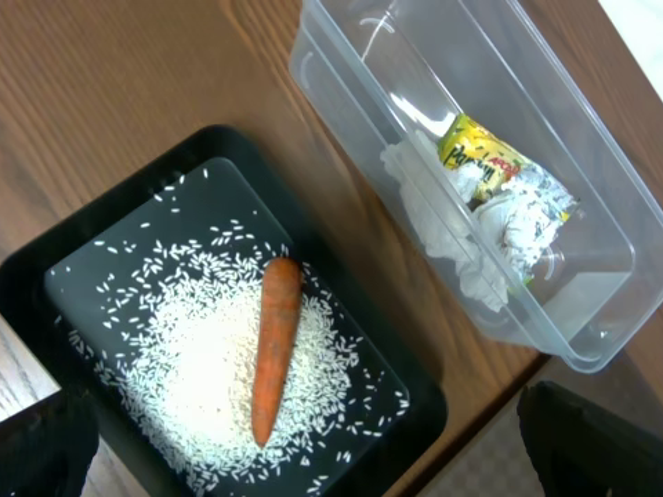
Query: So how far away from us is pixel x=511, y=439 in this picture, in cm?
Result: 38.0 cm, roughly.
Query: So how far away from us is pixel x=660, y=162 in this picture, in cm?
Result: 46.9 cm, roughly.
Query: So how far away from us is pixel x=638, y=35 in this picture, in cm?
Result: 46.1 cm, roughly.
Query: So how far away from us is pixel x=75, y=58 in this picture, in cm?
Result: 31.4 cm, roughly.
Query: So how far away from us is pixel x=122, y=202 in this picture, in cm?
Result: 30.0 cm, roughly.
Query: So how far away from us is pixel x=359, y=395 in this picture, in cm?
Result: 34.4 cm, roughly.
